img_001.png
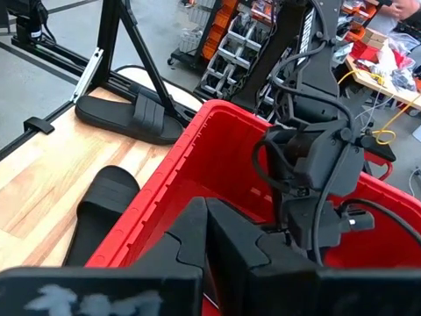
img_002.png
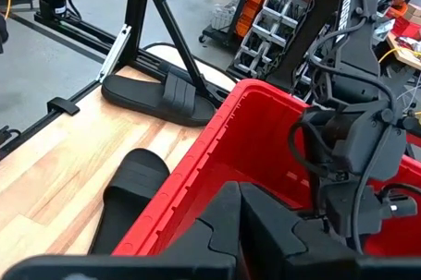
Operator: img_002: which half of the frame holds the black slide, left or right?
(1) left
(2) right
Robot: 1
